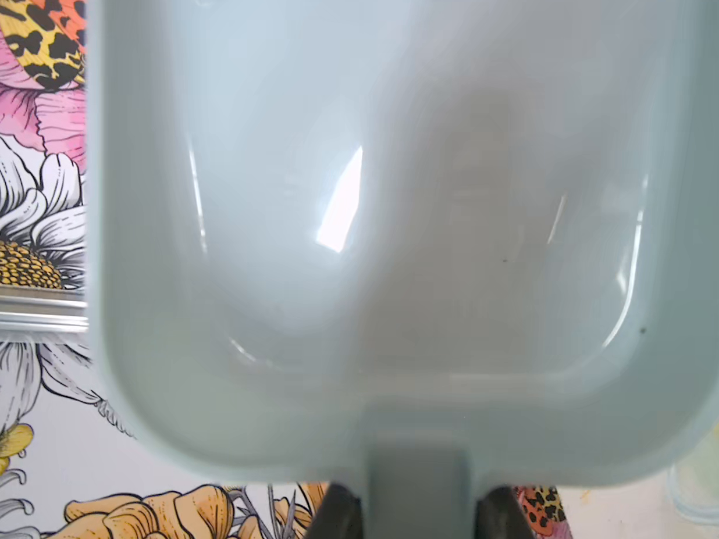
> Estimate how far from the lens pixel <56, 133> is. Answer in centimetres. Round it. Format: JSON
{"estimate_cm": 38}
> camera distance: pixel <171, 491> less than pixel <338, 499>? Format: JSON
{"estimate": false}
> Is pixel <474, 498> less than 4 centimeters out from the lens? Format: JSON
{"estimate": false}
> Give me the depth of pixel <57, 86>. Answer in centimetres. Round it. Format: JSON
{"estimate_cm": 35}
> Let me check the distance from pixel <474, 498> to pixel <338, 499>. Answer in centimetres. Round it. Format: JSON
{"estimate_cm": 3}
